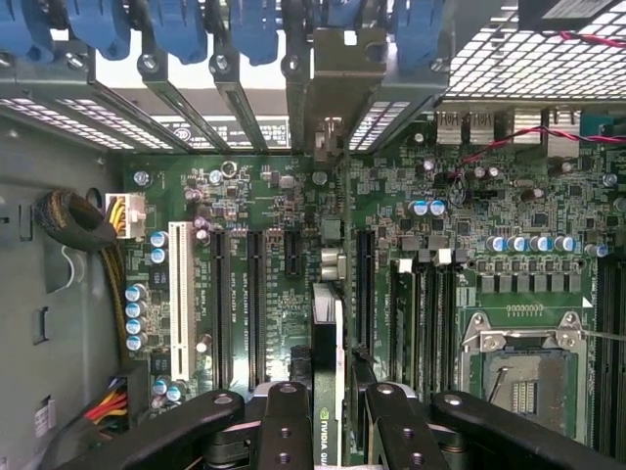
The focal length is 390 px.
Input: What's the depth to the motherboard near (264, 206) in inches? Tell me briefly.
Output: Approximately 9in.
Input: What's the depth to the surface at (552, 119) in inches? Tell me briefly.
Output: Approximately 8in.
Input: What's the depth to the surface at (374, 305) in inches? Tell me briefly.
Output: Approximately 9in.
Input: What's the depth to the processor socket near (523, 367) in inches? Tell me briefly.
Output: Approximately 9in.
Input: What's the depth to the surface at (585, 274) in inches? Tell me briefly.
Output: Approximately 9in.
